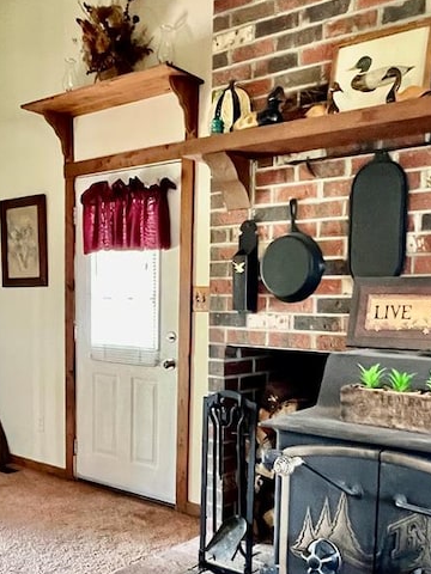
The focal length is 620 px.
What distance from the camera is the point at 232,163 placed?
97.3 inches

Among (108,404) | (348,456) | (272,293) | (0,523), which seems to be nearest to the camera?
(348,456)

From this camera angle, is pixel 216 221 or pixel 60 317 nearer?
pixel 216 221

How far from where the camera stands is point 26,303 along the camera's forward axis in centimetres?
453

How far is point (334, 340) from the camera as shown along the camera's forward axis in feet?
7.46

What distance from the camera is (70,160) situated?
418cm

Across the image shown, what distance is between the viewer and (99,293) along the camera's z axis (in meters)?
4.00

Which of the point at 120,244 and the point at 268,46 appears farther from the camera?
the point at 120,244

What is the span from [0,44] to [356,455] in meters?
4.29

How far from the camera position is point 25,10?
452cm

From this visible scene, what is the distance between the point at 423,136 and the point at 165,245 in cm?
179

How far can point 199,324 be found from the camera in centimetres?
346

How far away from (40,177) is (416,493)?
12.1 feet

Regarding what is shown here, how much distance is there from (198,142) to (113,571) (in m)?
1.88

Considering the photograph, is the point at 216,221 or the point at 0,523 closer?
the point at 216,221

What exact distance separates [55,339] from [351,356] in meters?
2.84

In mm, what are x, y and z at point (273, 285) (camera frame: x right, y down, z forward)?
(227, -3, 2419)

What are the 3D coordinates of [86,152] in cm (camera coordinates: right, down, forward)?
(-81, -83, 411)

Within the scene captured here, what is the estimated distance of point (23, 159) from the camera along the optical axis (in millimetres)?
4571

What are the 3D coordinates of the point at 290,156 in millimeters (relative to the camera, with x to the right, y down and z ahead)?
(291, -496, 2453)

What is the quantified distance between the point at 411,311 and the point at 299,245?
20.8 inches

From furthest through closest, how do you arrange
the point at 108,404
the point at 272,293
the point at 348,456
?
the point at 108,404 > the point at 272,293 > the point at 348,456

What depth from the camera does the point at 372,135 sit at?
2.16 meters
